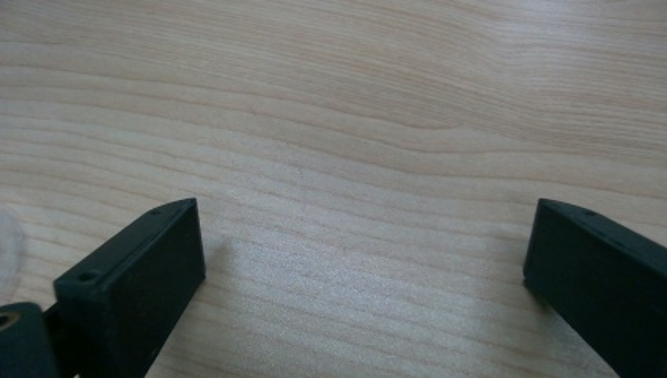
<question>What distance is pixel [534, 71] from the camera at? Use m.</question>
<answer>0.138m</answer>
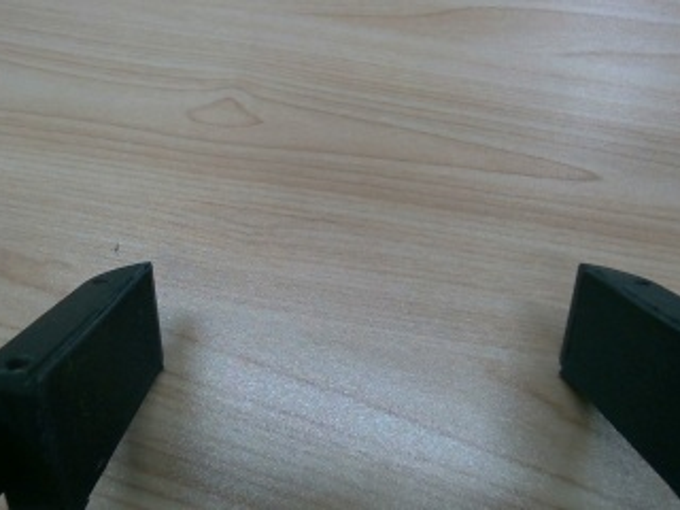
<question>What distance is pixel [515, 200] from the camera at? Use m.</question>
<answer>0.123m</answer>
